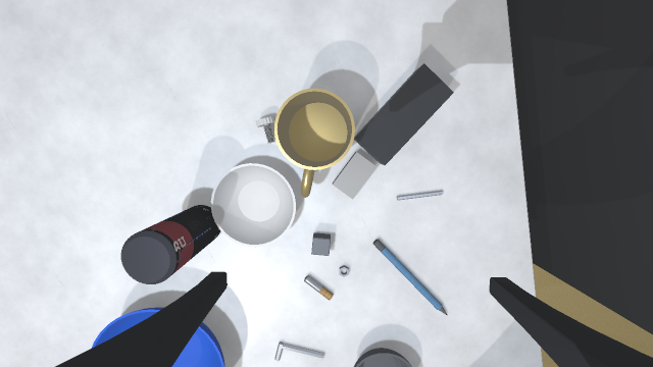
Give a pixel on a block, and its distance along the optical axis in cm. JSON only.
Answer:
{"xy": [354, 175], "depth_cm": 39.9}

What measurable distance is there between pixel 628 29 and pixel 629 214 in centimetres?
29.7

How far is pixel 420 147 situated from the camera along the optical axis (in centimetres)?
41.2

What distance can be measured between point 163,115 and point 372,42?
28.5cm

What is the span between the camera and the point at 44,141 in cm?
41.7

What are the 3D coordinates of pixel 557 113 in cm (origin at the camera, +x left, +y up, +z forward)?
(-48.0, 14.5, 65.5)

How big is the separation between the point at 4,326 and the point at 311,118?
0.53 m

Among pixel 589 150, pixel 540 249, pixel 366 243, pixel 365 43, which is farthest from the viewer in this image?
pixel 540 249

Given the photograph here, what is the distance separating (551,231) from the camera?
740 millimetres

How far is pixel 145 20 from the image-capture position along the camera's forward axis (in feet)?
1.30

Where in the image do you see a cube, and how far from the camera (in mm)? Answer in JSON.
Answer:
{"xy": [320, 244], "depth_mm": 406}

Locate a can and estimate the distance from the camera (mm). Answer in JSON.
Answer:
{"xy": [168, 245], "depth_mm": 296}

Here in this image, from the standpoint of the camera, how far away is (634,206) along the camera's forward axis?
1.706ft

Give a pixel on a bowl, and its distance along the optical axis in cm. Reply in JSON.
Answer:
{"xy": [253, 205], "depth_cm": 42.0}

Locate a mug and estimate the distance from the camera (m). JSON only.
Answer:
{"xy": [313, 132], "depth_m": 0.407}

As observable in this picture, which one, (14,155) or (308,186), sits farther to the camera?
(14,155)

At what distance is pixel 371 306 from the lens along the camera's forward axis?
1.447 feet

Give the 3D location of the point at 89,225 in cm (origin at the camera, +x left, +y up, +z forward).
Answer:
(32.4, -5.8, 43.1)

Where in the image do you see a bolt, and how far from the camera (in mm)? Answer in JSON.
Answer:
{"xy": [266, 127], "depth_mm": 396}

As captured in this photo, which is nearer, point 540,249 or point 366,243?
point 366,243

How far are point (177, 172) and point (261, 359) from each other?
0.950 feet

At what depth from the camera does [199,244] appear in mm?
353

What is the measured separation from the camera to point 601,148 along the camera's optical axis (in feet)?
1.85
